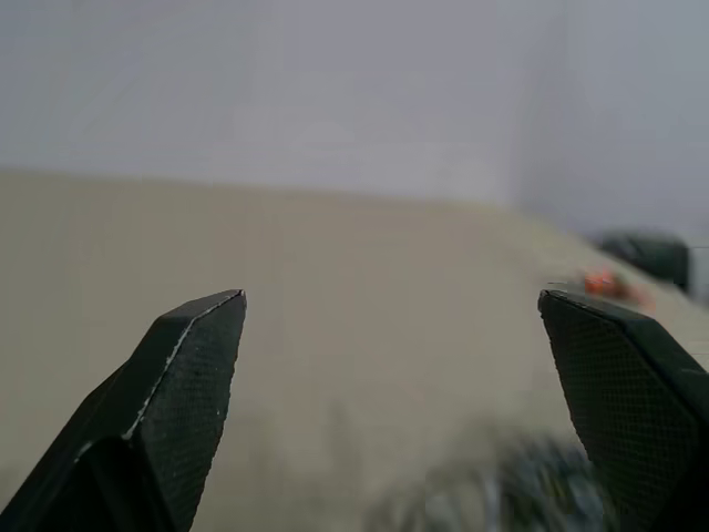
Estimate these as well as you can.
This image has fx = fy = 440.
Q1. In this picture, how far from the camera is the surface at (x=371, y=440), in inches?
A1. Roughly 10.7 inches from the viewpoint.

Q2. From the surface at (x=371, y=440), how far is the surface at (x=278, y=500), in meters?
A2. It comes to 0.071 meters.

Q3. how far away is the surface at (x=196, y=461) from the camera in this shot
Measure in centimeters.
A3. Depth: 7.4 centimeters.

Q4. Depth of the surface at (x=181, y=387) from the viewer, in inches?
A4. Roughly 2.7 inches from the viewpoint.

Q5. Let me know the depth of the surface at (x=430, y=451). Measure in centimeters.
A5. I'd estimate 27.3 centimeters.

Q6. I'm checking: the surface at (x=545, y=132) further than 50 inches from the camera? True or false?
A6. false

